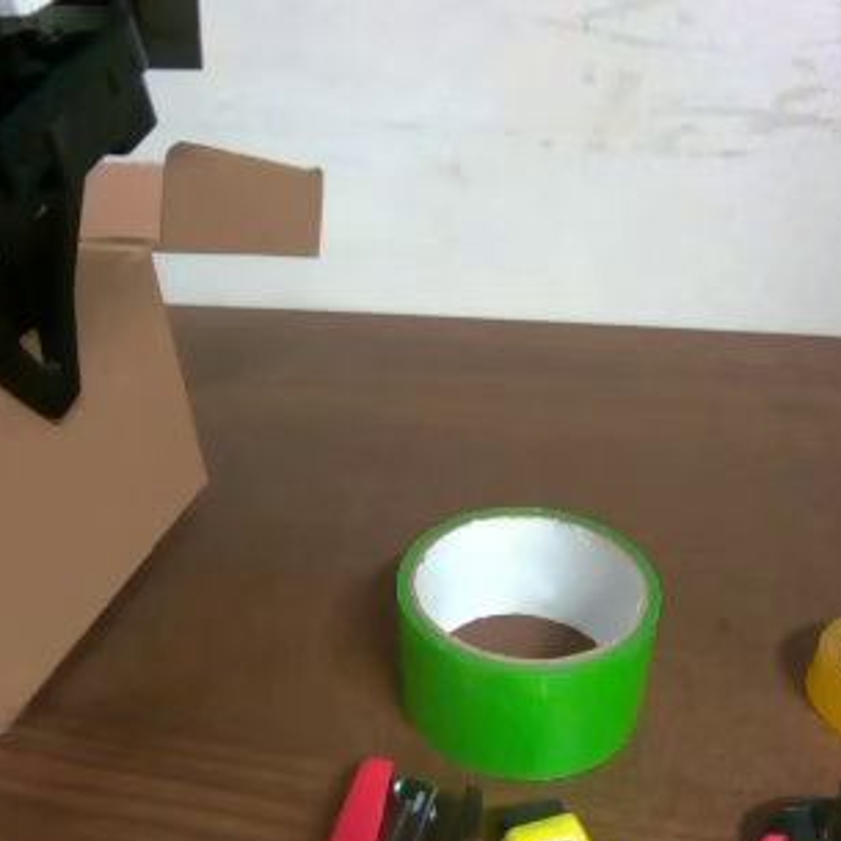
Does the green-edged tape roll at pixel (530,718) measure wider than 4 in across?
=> no
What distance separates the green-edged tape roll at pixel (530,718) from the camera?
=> 11.0 in
